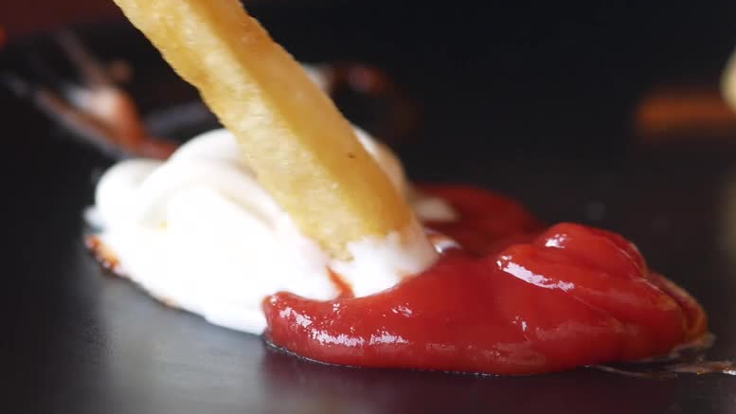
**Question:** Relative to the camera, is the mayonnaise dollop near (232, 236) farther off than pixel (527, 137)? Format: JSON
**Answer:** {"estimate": false}

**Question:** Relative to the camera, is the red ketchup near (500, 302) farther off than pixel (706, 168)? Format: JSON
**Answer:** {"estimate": false}

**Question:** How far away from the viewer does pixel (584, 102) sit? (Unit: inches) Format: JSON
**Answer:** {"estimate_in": 11.1}

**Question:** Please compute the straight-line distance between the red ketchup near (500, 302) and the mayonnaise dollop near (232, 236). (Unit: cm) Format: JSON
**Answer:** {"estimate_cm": 2.8}

